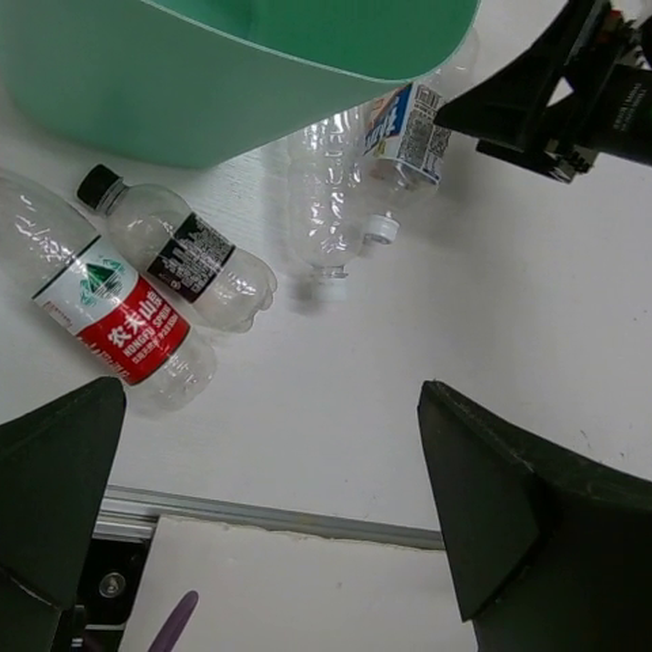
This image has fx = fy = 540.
A vertical line starts at the photo's centre and slides sideways. To cross the mint-green bin at [169, 82] before reaching a side edge, which way should it slide, right or left?
Left
Counting sideways only, which of the plain bottle at [326, 218] or the labelled bottle at [57, 258] sits farther from the right side of the frame?
The labelled bottle
Is a rightward move in the image the correct choice for getting from the plain bottle at [326, 218] to the labelled bottle at [57, 258]?
No
